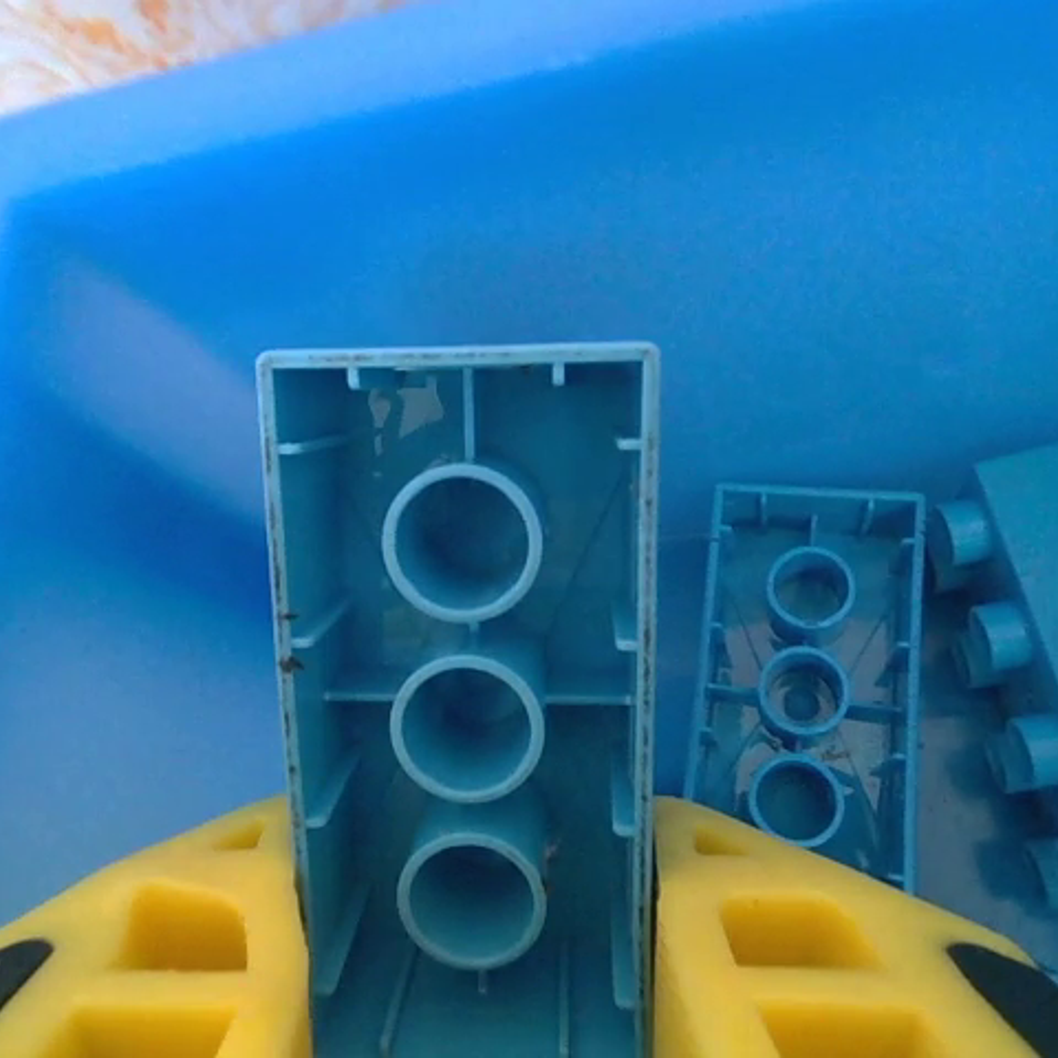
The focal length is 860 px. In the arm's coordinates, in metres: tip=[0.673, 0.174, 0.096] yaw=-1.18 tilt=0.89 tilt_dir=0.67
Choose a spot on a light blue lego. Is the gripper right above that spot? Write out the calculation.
Light blue lego: pixel (463, 494)
Spot straight below the gripper: (497, 845)
Error right in the image ≈ 0.004 m
Error up in the image ≈ 0.033 m
Image right, in the arm's axes = (cos(yaw), sin(yaw)) = (cos(-1.18), sin(-1.18)) = (0.381, -0.925)
Image up, in the arm's axes = (-sin(yaw), cos(yaw)) = (0.925, 0.381)
Move = error right × image right + error up × image up = 0.004 × (0.381, -0.925) + 0.033 × (0.925, 0.381) = (0.032, 0.009) m
New position = tip + move = (0.673, 0.174) + (0.032, 0.009) = (0.705, 0.183) m
Length of the move = √(0.032² + 0.009²) = 0.033 m
Lined up (within 0.02 m)? 0.033 ≥ 0.02, so no
